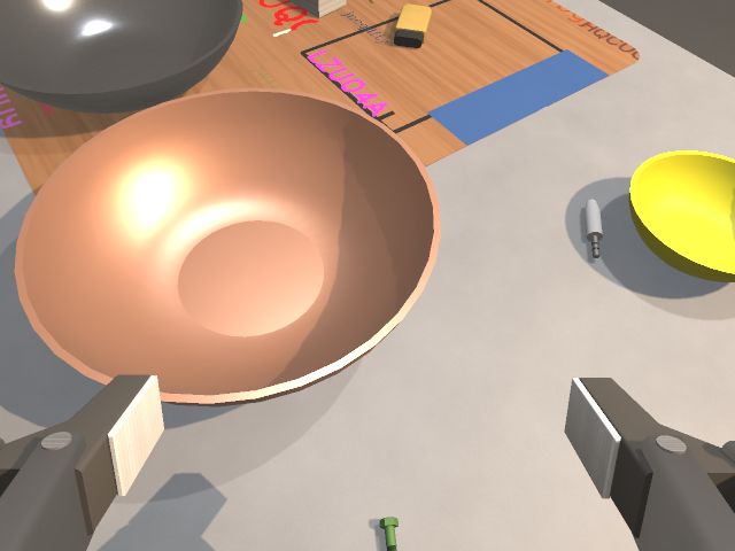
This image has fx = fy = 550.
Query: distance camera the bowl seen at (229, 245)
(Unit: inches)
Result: 11.3 inches
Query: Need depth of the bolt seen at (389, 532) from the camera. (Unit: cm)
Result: 20.6 centimetres
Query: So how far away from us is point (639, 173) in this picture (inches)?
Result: 11.5 inches
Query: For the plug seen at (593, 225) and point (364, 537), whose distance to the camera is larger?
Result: The plug seen at (593, 225)
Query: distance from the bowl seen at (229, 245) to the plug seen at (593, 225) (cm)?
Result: 19.5 centimetres
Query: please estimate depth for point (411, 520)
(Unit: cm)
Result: 21.3 centimetres
